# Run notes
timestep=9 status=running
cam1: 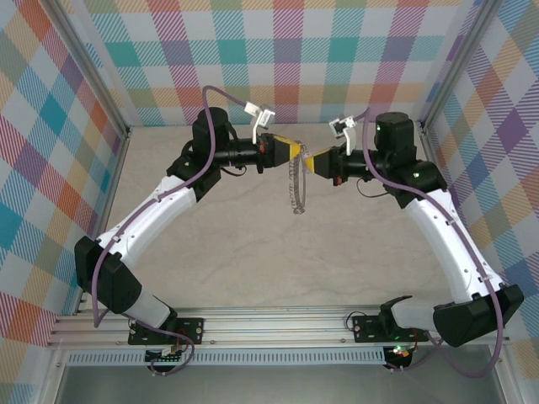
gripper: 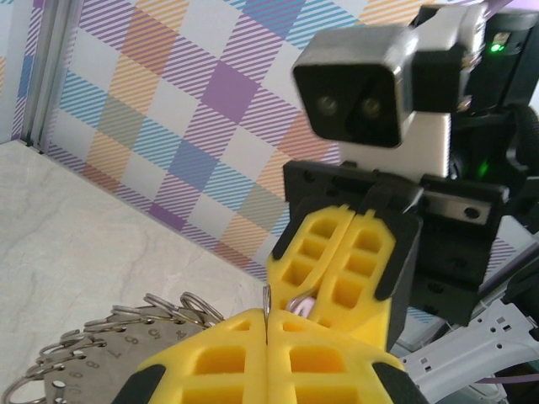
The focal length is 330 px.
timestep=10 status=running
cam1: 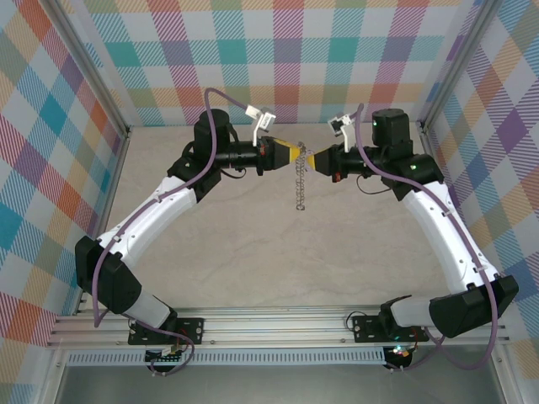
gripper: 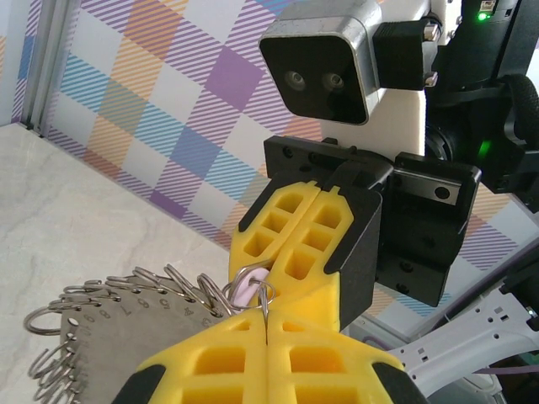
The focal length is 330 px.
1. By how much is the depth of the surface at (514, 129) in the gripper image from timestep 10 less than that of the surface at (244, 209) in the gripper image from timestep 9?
0.539m
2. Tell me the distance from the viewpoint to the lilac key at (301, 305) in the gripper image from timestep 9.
0.113m
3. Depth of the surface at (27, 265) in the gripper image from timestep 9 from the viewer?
0.480m
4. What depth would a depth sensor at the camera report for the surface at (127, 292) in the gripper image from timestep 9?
0.532m
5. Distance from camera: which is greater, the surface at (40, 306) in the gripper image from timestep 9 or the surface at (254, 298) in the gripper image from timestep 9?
The surface at (254, 298) in the gripper image from timestep 9
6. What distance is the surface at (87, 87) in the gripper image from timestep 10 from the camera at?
0.676m
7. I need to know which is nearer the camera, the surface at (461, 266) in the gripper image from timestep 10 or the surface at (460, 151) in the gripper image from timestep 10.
The surface at (460, 151) in the gripper image from timestep 10
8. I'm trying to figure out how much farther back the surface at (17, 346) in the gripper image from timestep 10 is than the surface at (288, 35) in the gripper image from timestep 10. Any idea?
0.265m
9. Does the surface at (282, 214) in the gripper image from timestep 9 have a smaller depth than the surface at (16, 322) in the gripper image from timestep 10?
No
